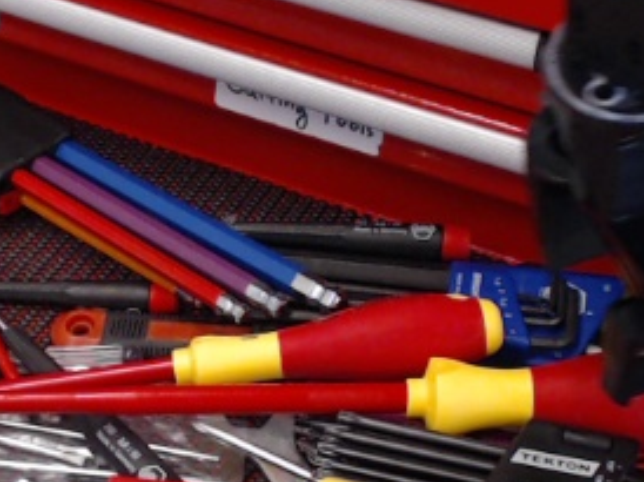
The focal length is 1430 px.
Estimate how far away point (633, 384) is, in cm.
37.8
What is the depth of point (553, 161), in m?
0.40
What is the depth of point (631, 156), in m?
0.34
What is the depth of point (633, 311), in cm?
36.3
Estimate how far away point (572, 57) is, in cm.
32.8
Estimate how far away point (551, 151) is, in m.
0.40
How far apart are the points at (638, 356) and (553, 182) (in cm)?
6.3
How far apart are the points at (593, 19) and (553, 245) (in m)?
0.12
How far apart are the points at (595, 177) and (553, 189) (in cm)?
5.1
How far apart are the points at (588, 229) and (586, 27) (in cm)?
11.7
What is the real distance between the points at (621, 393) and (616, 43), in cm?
11.1
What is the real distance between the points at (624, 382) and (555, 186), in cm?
6.1
